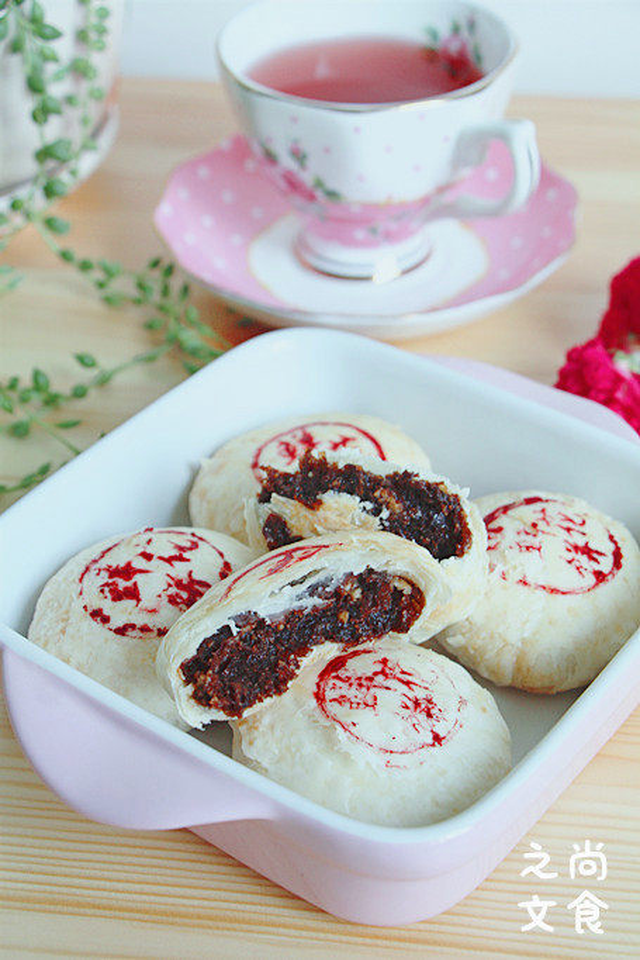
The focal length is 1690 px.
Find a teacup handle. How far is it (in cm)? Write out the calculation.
Location: (476, 156)
Edge pixels: (466, 216), (525, 120)
Size in pixels = sqrt((525 - 466)**2 + (216 - 120)**2) = 113 px
True size ~ 3.6 cm
Distance = focal length * true size / size in pixels = 1690 * 3.6 / 113 = 53.8 cm
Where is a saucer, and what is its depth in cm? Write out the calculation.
Location: (408, 304)
Edge pixels: (163, 237), (560, 262)
Size in pixels = sqrt((560 - 163)**2 + (262 - 237)**2) = 398 px
True size ~ 13.7 cm
Distance = focal length * true size / size in pixels = 1690 * 13.7 / 398 = 58.2 cm
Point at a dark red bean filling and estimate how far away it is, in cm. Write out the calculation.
Location: (293, 635)
Edge pixels: (186, 683), (414, 584)
Size in pixels = sqrt((414 - 186)**2 + (683 - 584)**2) = 249 px
True size ~ 6.1 cm
Distance = focal length * true size / size in pixels = 1690 * 6.1 / 249 = 41.4 cm
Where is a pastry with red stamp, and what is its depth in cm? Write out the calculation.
Location: (296, 618)
Edge pixels: (163, 680), (433, 559)
Size in pixels = sqrt((433 - 163)**2 + (680 - 559)**2) = 296 px
True size ~ 7.2 cm
Distance = focal length * true size / size in pixels = 1690 * 7.2 / 296 = 41.1 cm
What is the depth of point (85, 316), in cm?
58.1
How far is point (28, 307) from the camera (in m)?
0.583
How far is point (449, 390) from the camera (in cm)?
48.6
